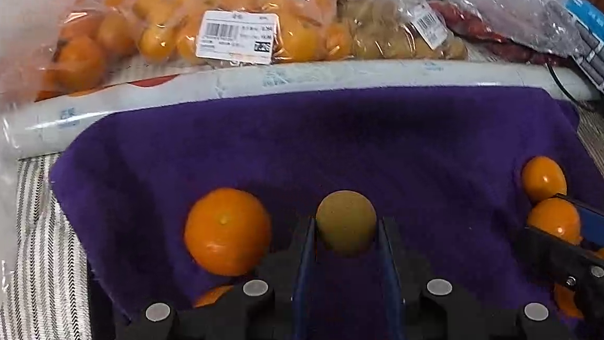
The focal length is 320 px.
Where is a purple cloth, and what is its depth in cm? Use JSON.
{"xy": [403, 137], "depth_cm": 21.0}
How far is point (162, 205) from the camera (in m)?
0.147
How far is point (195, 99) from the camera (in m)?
0.160
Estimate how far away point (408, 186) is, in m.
0.194
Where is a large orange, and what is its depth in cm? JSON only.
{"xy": [228, 232], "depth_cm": 12.7}
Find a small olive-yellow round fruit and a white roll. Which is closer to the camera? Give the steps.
Small olive-yellow round fruit: pixel (346, 222), depth ≈ 11.7 cm
White roll: pixel (298, 84), depth ≈ 18.3 cm
Comparison: 11.7 < 18.3
Closer: small olive-yellow round fruit
